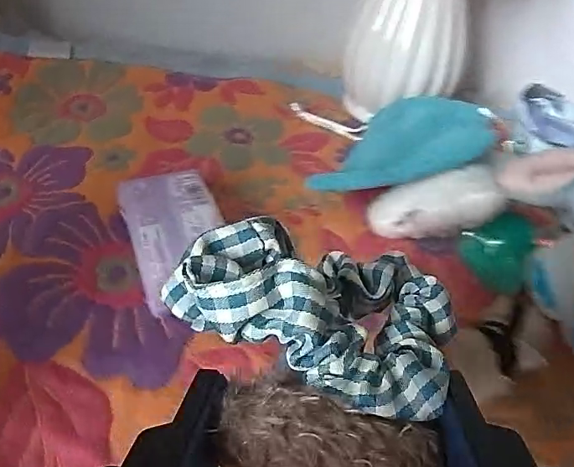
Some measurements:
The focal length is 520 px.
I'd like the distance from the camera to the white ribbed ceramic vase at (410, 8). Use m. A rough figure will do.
0.30

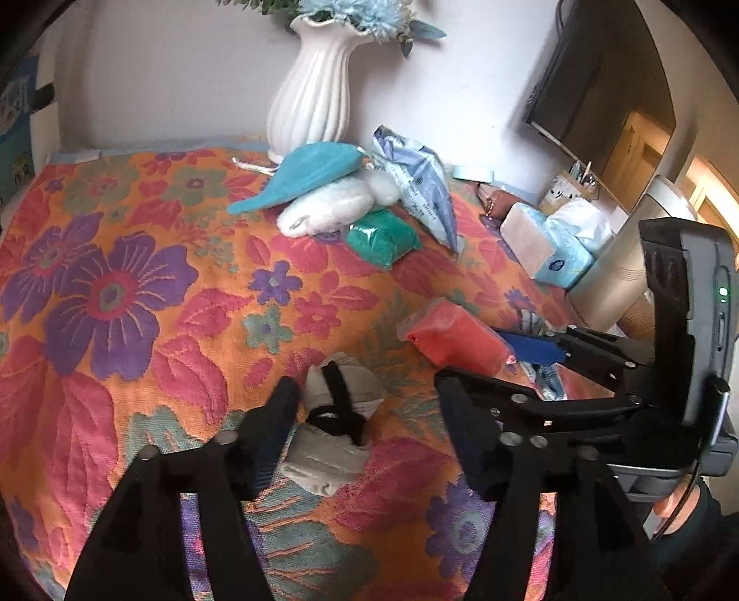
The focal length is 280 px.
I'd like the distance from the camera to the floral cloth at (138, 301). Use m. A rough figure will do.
0.12

